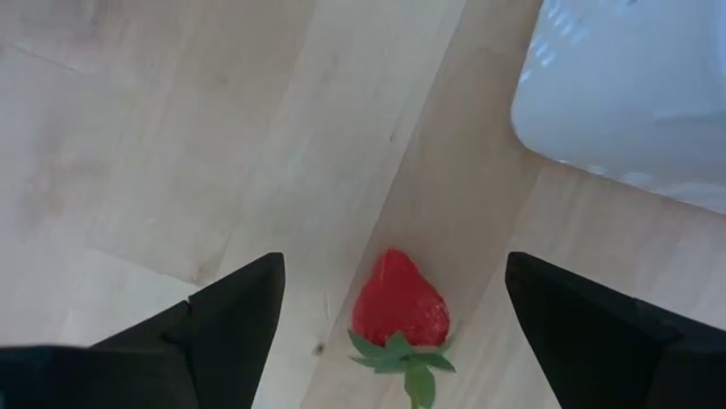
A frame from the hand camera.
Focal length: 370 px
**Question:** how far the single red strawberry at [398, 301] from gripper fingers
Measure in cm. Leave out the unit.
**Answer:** 1.1

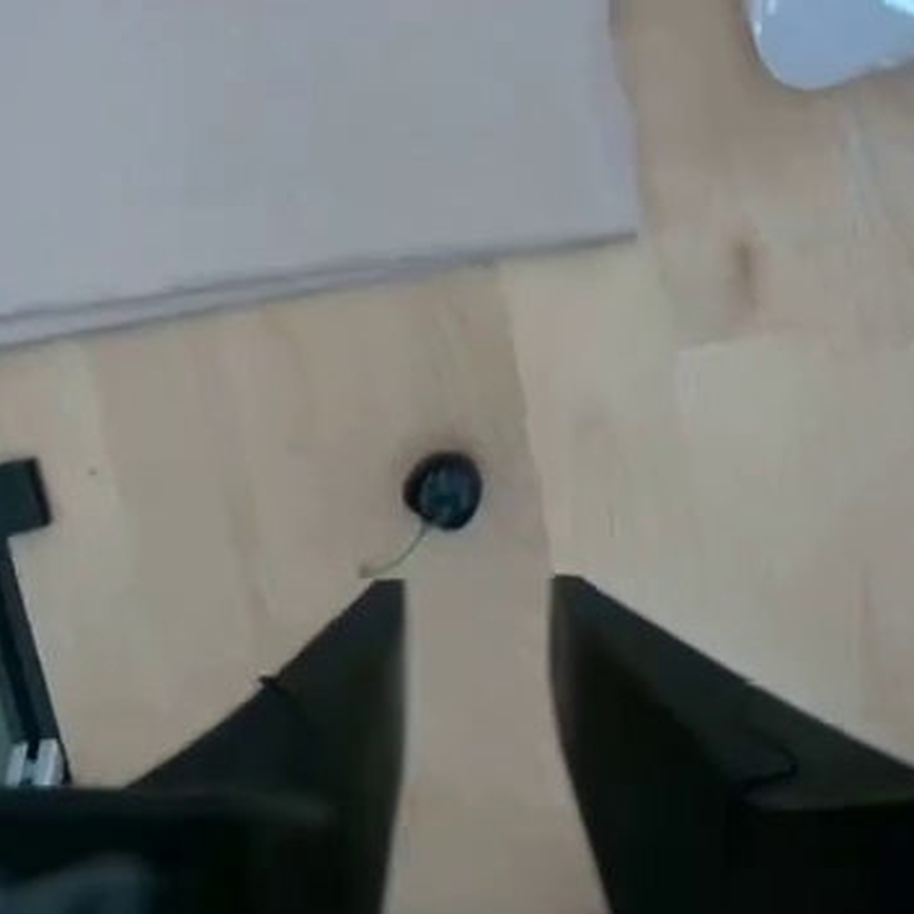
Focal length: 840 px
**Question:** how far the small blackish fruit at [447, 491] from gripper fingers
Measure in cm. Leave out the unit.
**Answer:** 14.9

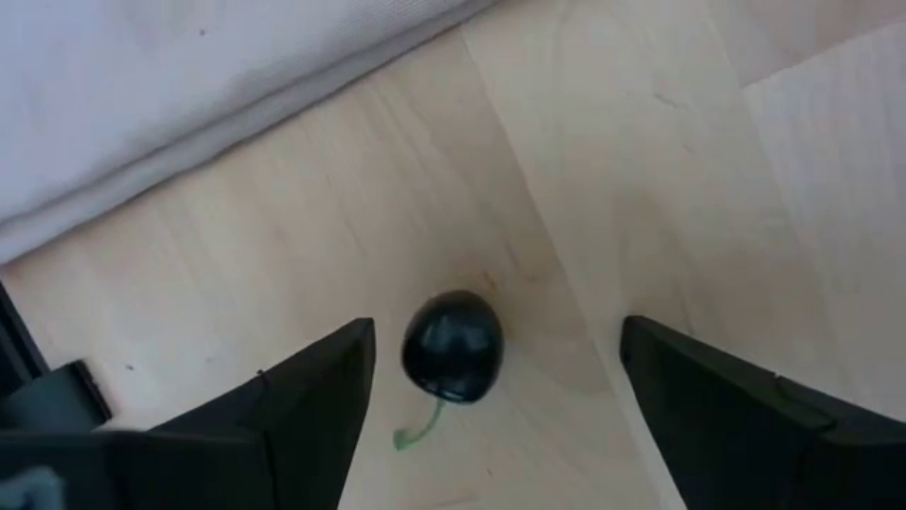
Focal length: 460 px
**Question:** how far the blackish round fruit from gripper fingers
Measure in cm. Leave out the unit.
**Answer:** 1.7

